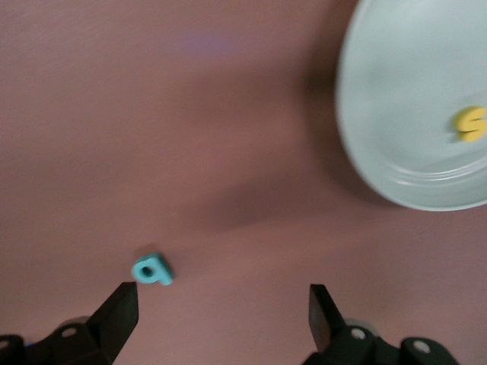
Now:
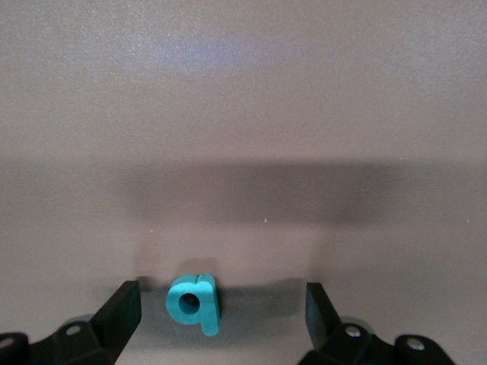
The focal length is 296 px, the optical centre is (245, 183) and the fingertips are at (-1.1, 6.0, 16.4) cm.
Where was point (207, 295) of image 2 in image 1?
[156, 265]
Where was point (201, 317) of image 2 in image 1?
[157, 277]
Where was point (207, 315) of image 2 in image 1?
[161, 275]
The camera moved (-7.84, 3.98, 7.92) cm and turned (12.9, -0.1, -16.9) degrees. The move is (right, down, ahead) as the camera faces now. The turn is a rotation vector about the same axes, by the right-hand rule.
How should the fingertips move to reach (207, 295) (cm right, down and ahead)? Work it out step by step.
Same point in image 1: (156, 265)
Lens distortion: small
Without the rotation = (156, 265) rotated by (-12.9, 0.1, 16.9) degrees = (117, 308)
Disparity in x = 117 - 207 = -90 px
Pixels from centre = 117 - 245 = -128 px
Depth = (focal length * move right - pixels from centre * move ahead) / disparity = (296 * (-7.84) - (-128) * 7.92) / (-90) = (-2320.64 - (-1013.76)) / (-90) = -1306.88 / (-90) = 14.5 cm
Right of the camera = (x - centre x) * depth / focal length = (207 - 245) * 14.5 / 296 = -1.9 cm
Down from the camera = (y - centre y) * depth / focal length = (295 - 183) * 14.5 / 296 = 5.5 cm
Offset = (right, down, depth) - fingertips = (-1.9, 5.5, 14.5) - (-1.1, 6.0, 16.4) = (-0.8, -0.5, -1.9) cm
If I closed now, would that point be between the fingertips? yes
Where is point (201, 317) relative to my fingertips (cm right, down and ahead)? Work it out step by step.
Same point in image 1: (157, 277)
Lens distortion: small
Without the rotation = (157, 277) rotated by (-12.9, 0.1, 16.9) degrees = (113, 322)
Disparity in x = 113 - 201 = -88 px
Pixels from centre = 113 - 245 = -132 px
Depth = (focal length * move right - pixels from centre * move ahead) / disparity = (296 * (-7.84) - (-132) * 7.92) / (-88) = (-2320.64 - (-1045.44)) / (-88) = -1275.2 / (-88) = 14.5 cm
Right of the camera = (x - centre x) * depth / focal length = (201 - 245) * 14.5 / 296 = -2.2 cm
Down from the camera = (y - centre y) * depth / focal length = (317 - 183) * 14.5 / 296 = 6.6 cm
Offset = (right, down, depth) - fingertips = (-2.2, 6.6, 14.5) - (-1.1, 6.0, 16.4) = (-1.1, 0.6, -1.9) cm
If I closed now, would that point be between the fingertips? yes
